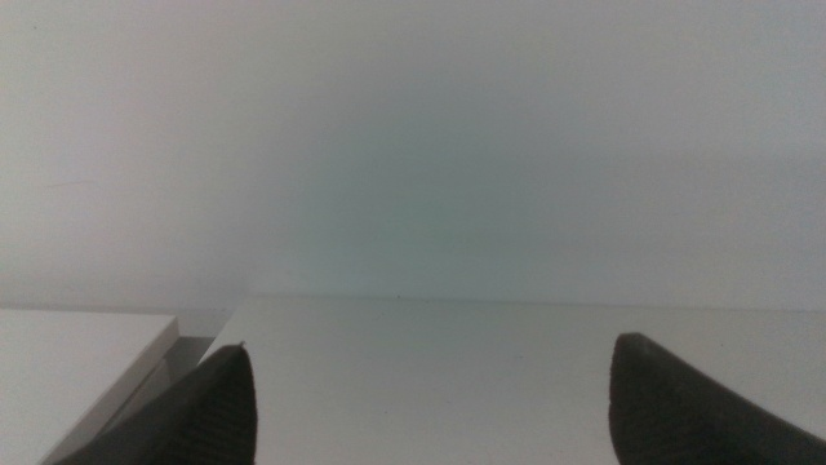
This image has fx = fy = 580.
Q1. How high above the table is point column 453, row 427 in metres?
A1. 0.000

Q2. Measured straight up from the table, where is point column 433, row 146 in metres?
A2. 0.177

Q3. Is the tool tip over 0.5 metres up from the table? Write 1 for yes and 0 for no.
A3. 0

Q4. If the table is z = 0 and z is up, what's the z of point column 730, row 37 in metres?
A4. 0.290

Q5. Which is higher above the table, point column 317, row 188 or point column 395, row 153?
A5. point column 395, row 153

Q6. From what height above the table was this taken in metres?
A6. 0.282

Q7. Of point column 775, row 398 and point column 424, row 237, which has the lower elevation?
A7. point column 775, row 398

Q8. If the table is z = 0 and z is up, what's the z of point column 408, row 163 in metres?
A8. 0.159

